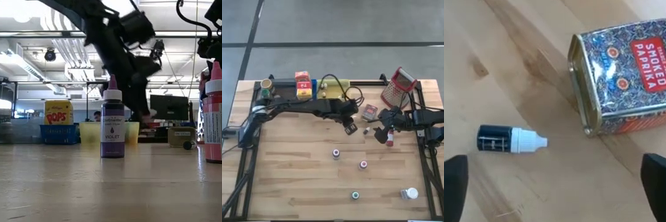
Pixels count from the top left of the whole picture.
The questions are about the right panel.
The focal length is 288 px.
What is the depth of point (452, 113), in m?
0.22
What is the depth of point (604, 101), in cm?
17.5
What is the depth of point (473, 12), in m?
0.24
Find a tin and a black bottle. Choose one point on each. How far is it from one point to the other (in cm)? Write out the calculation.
Tin: pixel (648, 75), depth ≈ 18.2 cm
Black bottle: pixel (506, 140), depth ≈ 19.7 cm
Difference across the image ≈ 10.1 cm
Depth difference = 19.7 - 18.2 = 1.5 cm
Total distance = sqrt(difference across the image^2 + depth difference^2) = sqrt(10.1^2 + 1.5^2) = 10.2 cm
